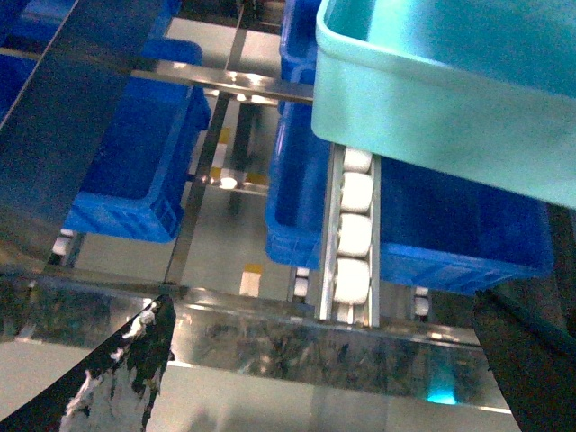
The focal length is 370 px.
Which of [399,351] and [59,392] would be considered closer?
[59,392]

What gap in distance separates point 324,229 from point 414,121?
10.1 centimetres

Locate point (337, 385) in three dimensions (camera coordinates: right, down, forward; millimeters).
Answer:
(26, 101, 227)

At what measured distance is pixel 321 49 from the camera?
20.8cm

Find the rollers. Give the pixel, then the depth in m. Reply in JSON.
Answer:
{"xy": [355, 234], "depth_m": 0.265}

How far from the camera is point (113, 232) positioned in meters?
0.607

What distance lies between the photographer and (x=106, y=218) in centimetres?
55.5

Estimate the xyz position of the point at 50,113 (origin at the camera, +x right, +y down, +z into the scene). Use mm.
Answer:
(-164, -74, 244)

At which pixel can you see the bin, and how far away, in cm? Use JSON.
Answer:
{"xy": [441, 100], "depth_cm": 21.6}

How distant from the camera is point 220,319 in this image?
0.231 meters

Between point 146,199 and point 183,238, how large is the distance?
0.524 feet

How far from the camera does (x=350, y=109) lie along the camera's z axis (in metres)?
0.246

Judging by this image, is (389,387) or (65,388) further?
(389,387)

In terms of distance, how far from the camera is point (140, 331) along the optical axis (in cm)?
8.0

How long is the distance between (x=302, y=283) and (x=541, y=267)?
0.370 meters

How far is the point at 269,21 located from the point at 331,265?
0.804 metres

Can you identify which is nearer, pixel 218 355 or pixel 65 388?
pixel 65 388

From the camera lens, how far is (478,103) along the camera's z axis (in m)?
0.210

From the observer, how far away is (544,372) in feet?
0.248
